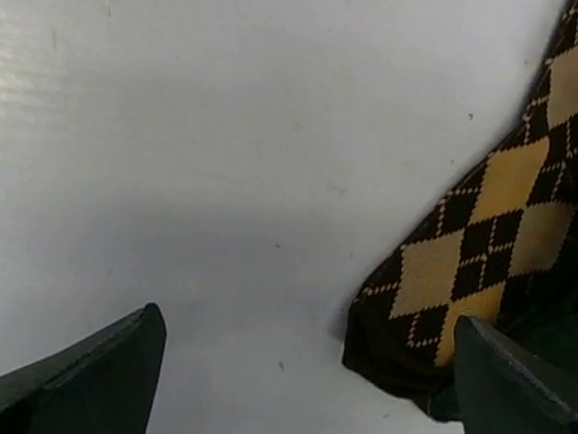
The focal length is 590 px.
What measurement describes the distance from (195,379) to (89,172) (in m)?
0.089

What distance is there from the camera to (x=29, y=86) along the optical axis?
0.203 metres

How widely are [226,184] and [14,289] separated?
0.084 meters

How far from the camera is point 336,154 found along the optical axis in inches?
9.78

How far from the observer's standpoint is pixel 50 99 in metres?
0.206

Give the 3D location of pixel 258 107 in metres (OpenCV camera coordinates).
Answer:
(-0.012, -0.043, 0.234)

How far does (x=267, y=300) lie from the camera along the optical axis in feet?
0.794

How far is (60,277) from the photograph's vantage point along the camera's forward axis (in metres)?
0.211

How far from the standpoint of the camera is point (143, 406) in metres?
0.134

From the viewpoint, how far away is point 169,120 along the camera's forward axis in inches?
8.71

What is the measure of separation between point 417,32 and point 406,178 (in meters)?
0.064

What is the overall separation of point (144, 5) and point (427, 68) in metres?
0.122

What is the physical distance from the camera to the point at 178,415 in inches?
9.13

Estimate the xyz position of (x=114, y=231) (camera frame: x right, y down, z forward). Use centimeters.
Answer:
(-6.3, 0.5, 21.7)

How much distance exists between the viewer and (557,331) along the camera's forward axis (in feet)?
0.750

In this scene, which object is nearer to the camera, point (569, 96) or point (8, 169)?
point (8, 169)

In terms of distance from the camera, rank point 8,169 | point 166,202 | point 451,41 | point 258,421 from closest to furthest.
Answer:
point 8,169 → point 166,202 → point 258,421 → point 451,41

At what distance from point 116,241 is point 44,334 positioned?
0.134 feet

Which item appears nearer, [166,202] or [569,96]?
[166,202]

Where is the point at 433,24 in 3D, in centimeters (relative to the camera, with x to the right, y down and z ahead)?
(6.4, -8.5, 26.2)

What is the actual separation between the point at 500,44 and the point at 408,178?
81 millimetres

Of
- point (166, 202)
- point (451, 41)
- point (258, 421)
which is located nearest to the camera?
point (166, 202)

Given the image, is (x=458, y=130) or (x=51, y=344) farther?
(x=458, y=130)
